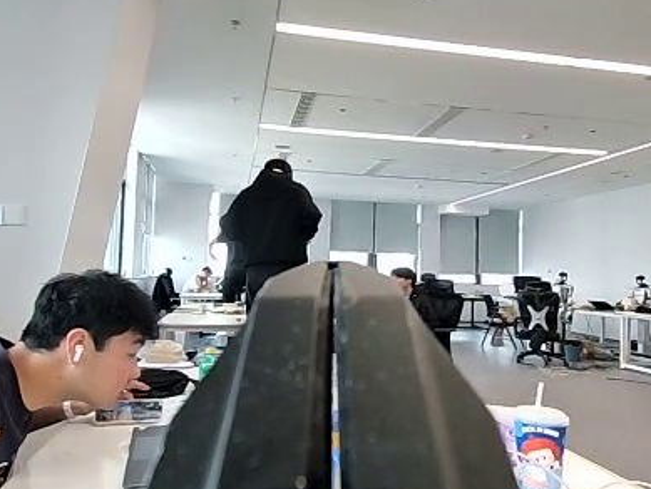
1. Depth of the spot at pixel (51,486) from the viewer, in millimetres?
902 mm
2. The spot at pixel (290,392) to the spot at pixel (86,386), how far, in millimetres?
988 mm
3. How much is the distance from the spot at pixel (35,391) to the spot at pixel (51,486), in millimetres?
169 mm
4. quick check: the spot at pixel (290,392) or the spot at pixel (35,391) closer to cam?
the spot at pixel (290,392)
5. Range to the spot at pixel (10,471), in millimetres?
956 mm
